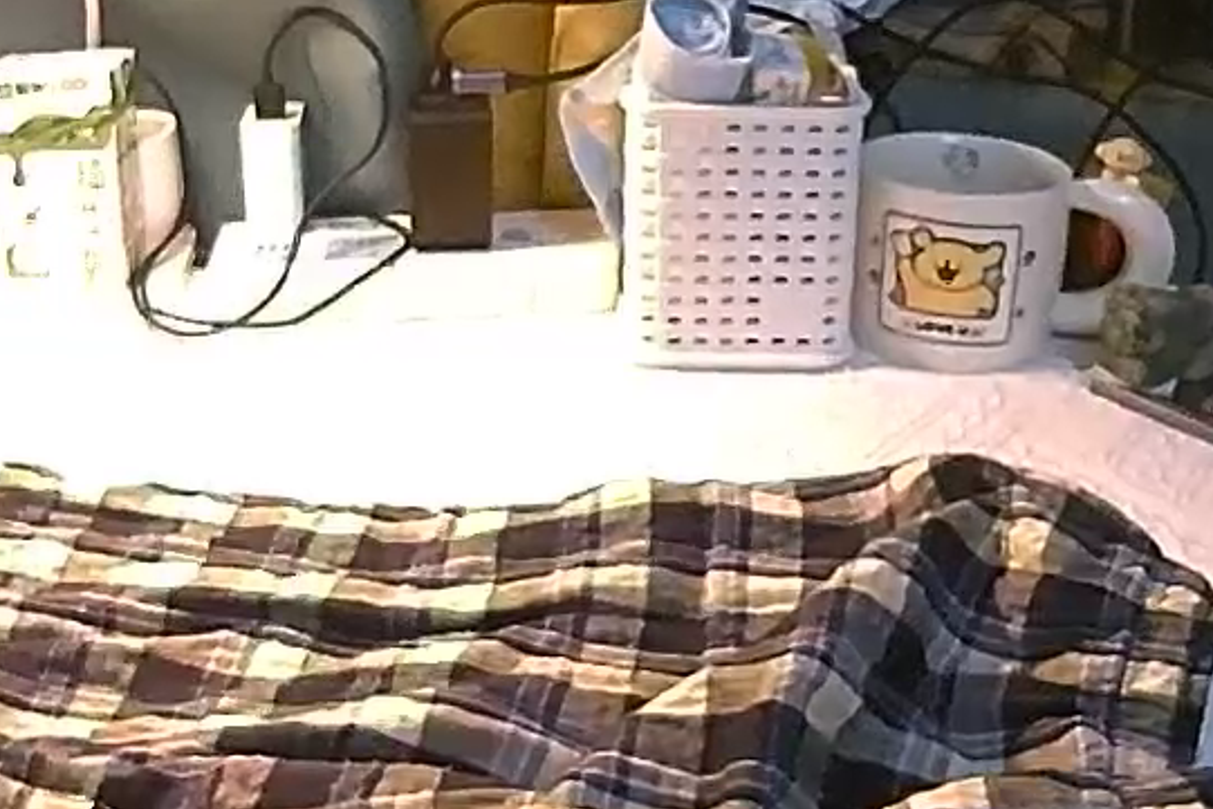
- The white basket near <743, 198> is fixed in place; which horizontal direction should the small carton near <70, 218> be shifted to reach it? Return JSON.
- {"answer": "right"}
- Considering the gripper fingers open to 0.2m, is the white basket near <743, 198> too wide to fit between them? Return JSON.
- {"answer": false}
